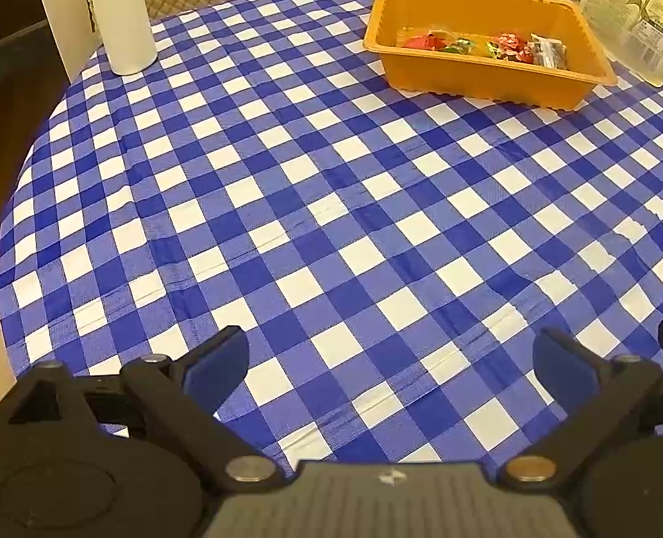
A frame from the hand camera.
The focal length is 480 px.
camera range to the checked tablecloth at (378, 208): 406 millimeters
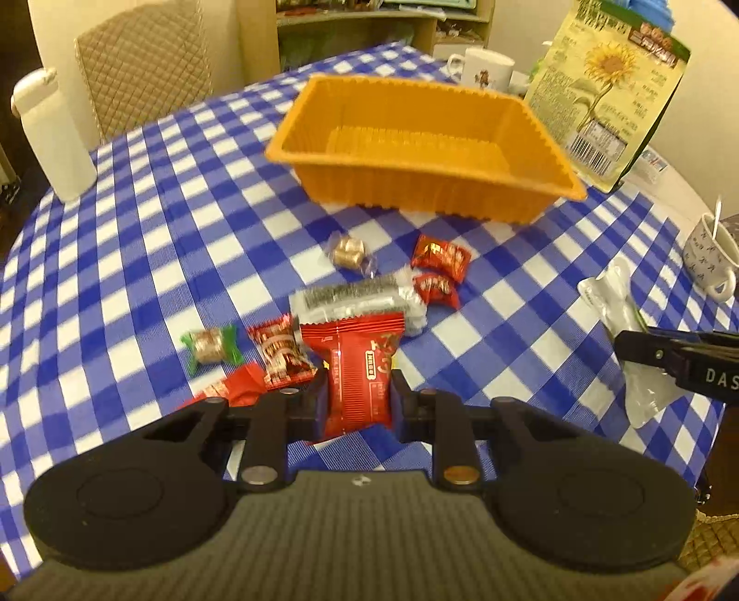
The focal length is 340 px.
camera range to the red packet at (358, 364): 146 millimeters
